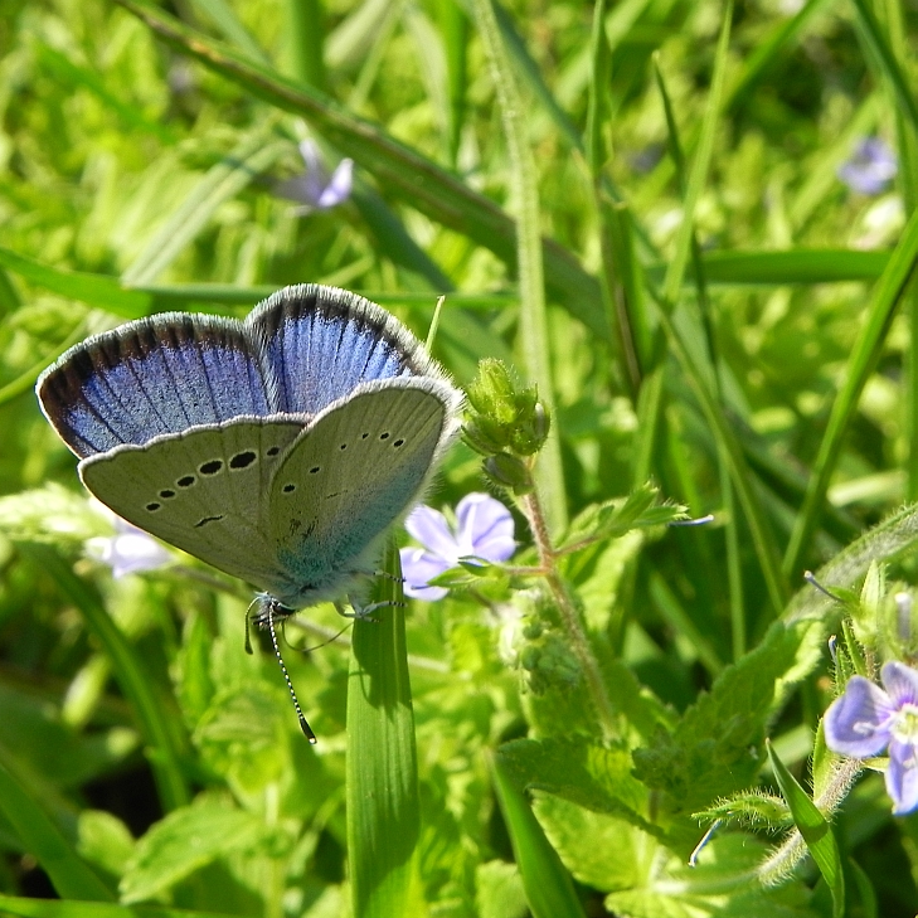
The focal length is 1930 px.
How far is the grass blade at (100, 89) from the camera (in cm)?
29.0
